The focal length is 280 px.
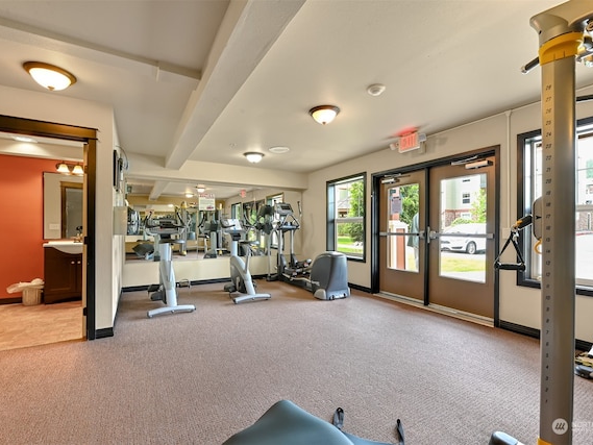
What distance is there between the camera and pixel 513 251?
3158 millimetres

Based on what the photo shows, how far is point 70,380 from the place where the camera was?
2111mm

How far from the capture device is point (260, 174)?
5.99 metres

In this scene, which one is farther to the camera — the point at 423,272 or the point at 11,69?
the point at 423,272

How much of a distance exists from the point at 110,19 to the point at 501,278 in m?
4.30

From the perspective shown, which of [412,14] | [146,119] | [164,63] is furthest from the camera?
[146,119]

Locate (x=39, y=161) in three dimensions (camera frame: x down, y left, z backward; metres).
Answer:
(-0.95, 3.99, -4.38)

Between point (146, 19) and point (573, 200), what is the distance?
2353mm

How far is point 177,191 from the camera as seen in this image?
714 centimetres

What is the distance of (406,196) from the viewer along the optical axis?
4.51 meters

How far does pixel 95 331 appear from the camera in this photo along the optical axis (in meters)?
2.89

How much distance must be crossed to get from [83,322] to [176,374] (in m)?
1.43

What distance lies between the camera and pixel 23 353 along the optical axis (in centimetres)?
255

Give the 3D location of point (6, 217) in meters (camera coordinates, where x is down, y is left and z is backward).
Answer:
(-0.08, 4.25, -4.14)

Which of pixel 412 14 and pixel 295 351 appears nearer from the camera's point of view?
pixel 412 14

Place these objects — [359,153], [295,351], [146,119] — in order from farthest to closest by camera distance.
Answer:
[359,153] > [146,119] > [295,351]

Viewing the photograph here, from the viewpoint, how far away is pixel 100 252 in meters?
2.92

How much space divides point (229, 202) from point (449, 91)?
5.60m

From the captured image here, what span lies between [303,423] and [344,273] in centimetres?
380

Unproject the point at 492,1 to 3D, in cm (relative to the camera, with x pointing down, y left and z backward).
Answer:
(-127, -113, -163)

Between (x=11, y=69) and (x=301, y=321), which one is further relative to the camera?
(x=301, y=321)

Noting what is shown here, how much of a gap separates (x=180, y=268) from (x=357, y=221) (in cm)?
363

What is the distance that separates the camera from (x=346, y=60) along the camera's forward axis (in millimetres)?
2168
